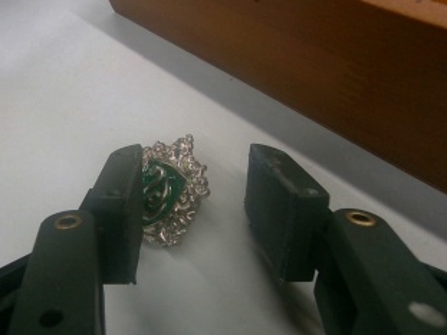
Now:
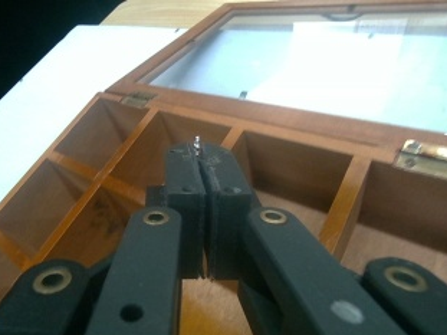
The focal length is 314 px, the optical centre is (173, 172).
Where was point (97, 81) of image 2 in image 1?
out of view
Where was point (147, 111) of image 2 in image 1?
out of view
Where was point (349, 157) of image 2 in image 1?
out of view
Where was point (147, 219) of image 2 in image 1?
on the gripper
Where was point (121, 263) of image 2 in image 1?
on the gripper
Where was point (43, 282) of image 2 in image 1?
on the gripper
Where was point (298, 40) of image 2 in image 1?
out of view
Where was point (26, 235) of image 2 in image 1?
out of view
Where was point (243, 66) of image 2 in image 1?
out of view
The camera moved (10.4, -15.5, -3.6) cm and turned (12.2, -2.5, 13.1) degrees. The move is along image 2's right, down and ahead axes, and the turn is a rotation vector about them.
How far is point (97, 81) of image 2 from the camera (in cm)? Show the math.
Match in image 1: out of view, so can't triangulate
Estimated depth ~ 36.1 cm
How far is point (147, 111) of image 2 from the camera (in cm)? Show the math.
Match in image 1: out of view, so can't triangulate
Estimated depth ~ 21.6 cm
